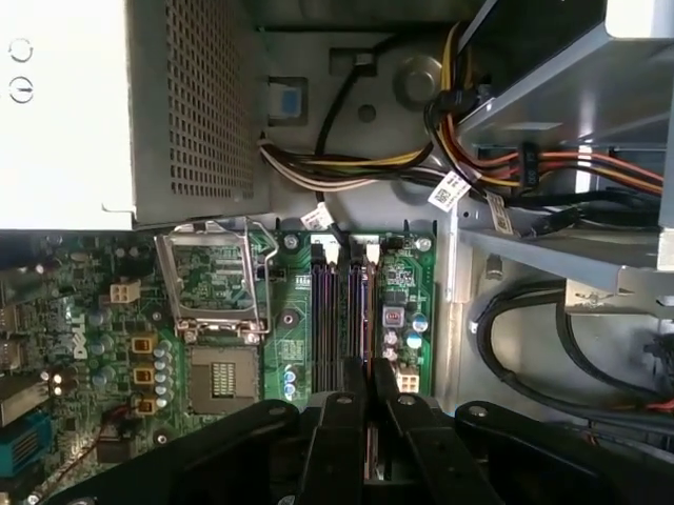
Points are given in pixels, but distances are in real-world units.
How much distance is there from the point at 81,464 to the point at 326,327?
0.562 ft

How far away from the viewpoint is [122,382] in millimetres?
238

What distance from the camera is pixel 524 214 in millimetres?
221

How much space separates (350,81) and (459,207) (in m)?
0.090

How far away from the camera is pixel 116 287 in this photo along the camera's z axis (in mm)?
222

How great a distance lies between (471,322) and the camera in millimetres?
245

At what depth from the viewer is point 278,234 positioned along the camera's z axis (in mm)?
226

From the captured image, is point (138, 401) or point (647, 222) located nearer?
point (647, 222)

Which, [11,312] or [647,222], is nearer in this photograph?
[647,222]

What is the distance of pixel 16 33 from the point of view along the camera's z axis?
0.080m

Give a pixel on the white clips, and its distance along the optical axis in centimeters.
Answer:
[332,250], 21.2 centimeters

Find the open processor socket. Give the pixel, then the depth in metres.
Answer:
(216, 304), 0.231 metres

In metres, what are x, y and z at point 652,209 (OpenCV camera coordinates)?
(0.157, -0.024, 0.205)

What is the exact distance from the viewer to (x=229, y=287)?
231 millimetres

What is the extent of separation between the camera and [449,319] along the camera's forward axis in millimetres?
243

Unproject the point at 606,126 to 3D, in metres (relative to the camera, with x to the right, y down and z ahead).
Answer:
(0.106, -0.052, 0.163)

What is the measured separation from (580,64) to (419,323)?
154 mm

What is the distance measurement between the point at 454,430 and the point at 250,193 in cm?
13.2

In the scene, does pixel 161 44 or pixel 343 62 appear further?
pixel 343 62
